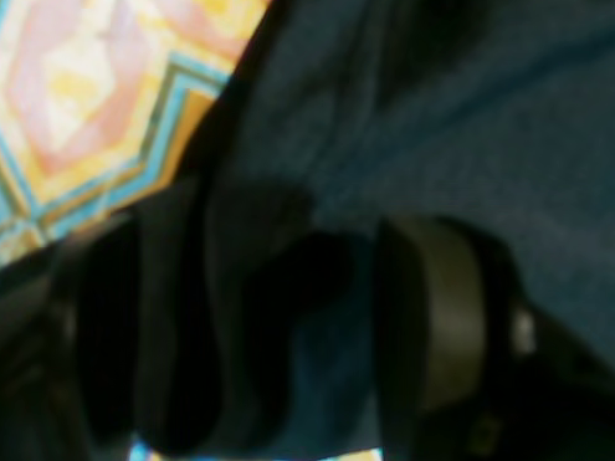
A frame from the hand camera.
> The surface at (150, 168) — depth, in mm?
112 millimeters.
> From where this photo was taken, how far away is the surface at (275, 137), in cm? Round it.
12 centimeters.
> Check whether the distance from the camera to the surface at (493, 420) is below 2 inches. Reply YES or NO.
NO.
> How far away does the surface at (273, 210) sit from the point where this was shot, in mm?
114 millimeters.
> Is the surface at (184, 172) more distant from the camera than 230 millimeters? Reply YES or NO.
NO.
